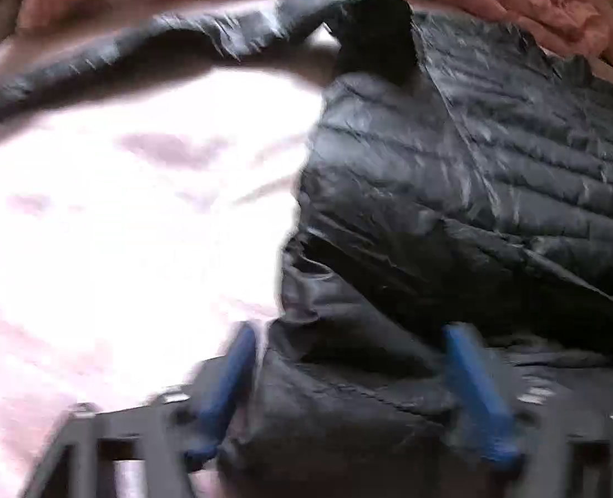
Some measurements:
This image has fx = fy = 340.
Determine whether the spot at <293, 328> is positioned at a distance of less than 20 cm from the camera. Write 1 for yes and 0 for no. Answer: 1
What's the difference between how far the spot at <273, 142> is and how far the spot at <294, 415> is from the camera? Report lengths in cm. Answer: ~9.9 cm
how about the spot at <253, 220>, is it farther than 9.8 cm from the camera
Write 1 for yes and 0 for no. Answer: 1
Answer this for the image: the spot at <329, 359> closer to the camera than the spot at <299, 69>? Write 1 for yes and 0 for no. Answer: 1
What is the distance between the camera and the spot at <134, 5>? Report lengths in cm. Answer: ~38.8 cm
